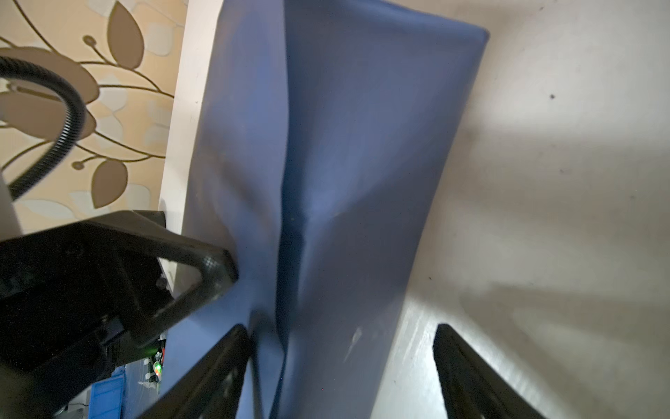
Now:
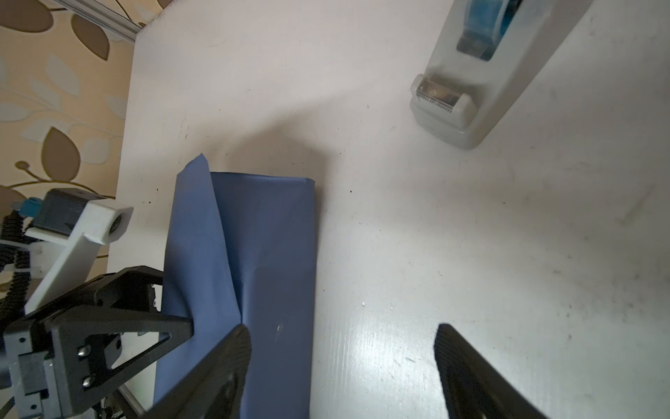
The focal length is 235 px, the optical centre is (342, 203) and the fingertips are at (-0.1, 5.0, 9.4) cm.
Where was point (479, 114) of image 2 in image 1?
out of view
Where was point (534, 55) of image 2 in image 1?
out of view
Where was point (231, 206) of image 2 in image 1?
[310, 66]
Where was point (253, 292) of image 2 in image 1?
[318, 260]
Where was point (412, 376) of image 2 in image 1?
out of view
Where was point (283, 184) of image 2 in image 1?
[428, 35]
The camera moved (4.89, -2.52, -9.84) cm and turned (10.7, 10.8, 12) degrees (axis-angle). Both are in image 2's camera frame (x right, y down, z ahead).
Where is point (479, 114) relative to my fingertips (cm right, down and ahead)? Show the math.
Same point in image 1: out of view, so can't triangulate
Depth by eye ≈ 14.0 cm
Right of the camera ≈ 8.2 cm
Down from the camera ≈ -5.0 cm
Offset = (right, down, depth) - fingertips = (8.2, -5.0, 14.0) - (-0.1, 5.0, 9.4) = (8.3, -10.0, 4.6) cm
Would closing now pinch that exact spot? no
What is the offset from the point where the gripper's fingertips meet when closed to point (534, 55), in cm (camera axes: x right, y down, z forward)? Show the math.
Same point in image 1: out of view, so can't triangulate
Depth by eye ≈ 12.9 cm
Right of the camera ≈ 10.6 cm
Down from the camera ≈ -7.7 cm
Offset = (right, down, depth) - fingertips = (10.6, -7.7, 12.9) - (-0.1, 5.0, 9.4) = (10.7, -12.7, 3.5) cm
Would closing now pinch that exact spot? no
